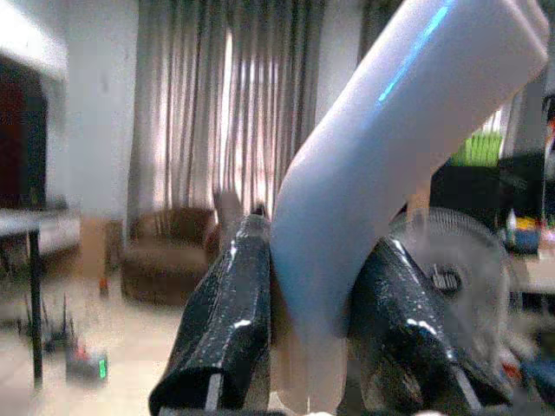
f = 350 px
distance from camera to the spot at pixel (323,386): 3in
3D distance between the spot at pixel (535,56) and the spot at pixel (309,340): 3in
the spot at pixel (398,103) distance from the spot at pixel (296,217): 1in
